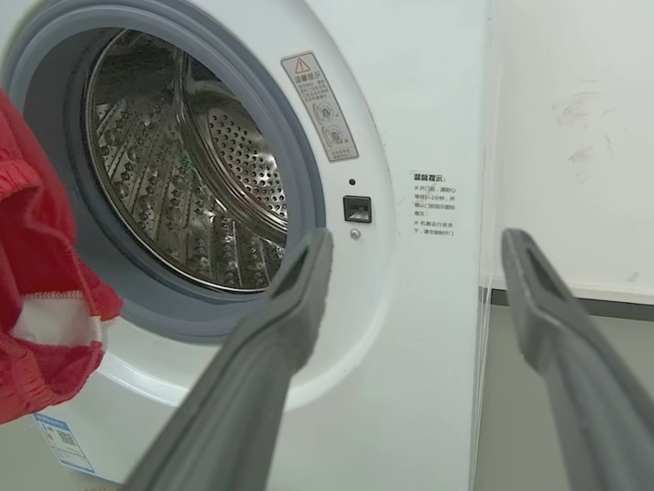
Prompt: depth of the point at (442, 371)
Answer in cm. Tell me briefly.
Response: Approximately 36 cm.

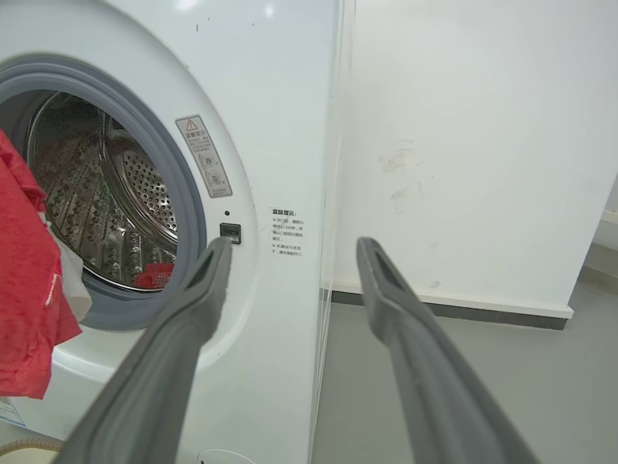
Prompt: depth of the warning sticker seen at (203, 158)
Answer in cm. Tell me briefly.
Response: Approximately 31 cm.

